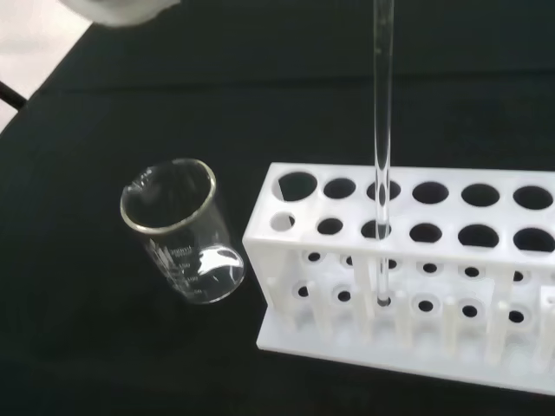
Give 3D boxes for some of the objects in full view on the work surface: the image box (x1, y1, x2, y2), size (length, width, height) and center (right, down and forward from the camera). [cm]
glass beaker: [121, 159, 245, 303]; [6.8, 6.6, 9.8]; [-6.5, 2.1, 39.9] cm

